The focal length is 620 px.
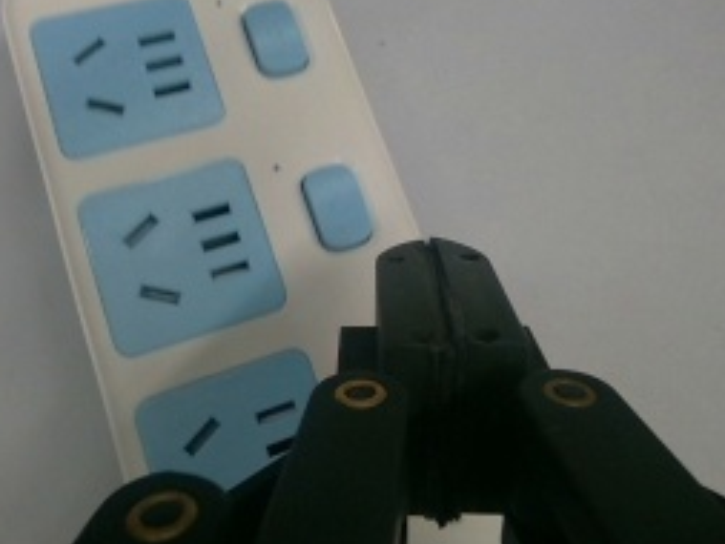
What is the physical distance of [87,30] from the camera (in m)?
0.14

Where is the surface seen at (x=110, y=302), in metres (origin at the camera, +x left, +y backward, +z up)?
(0.050, -0.123, -0.006)

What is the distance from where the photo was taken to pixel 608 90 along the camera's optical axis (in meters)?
0.18

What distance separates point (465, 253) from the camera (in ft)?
0.33

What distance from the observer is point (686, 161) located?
0.18m

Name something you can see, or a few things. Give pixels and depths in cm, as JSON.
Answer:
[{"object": "strip", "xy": [193, 196], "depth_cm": 13.0}]

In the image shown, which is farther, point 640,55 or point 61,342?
point 640,55

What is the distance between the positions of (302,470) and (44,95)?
4.31 inches

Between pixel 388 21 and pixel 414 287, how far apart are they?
0.381 ft

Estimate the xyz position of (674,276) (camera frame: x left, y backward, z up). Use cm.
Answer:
(-8.8, -17.4, -0.1)

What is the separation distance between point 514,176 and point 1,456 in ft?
0.47

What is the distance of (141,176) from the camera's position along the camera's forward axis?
129 mm

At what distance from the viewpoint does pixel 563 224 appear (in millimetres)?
172

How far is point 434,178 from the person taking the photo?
0.17 meters

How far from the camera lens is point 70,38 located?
134mm

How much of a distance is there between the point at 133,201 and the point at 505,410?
88mm

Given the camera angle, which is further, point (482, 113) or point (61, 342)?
point (482, 113)
